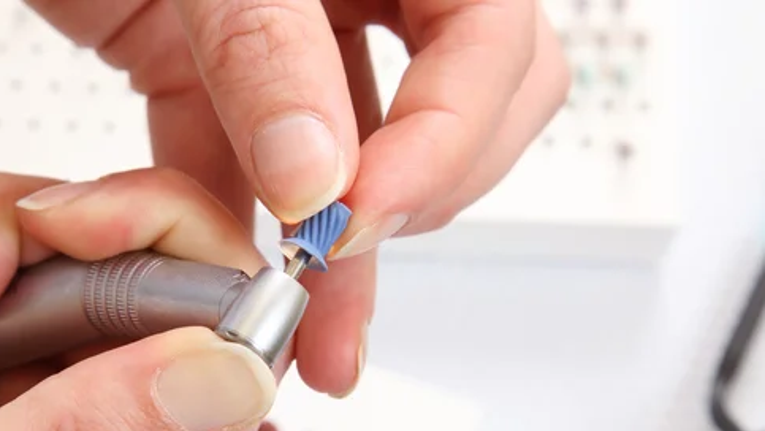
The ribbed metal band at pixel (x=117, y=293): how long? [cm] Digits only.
1.3
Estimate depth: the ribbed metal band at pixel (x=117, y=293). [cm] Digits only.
21.3
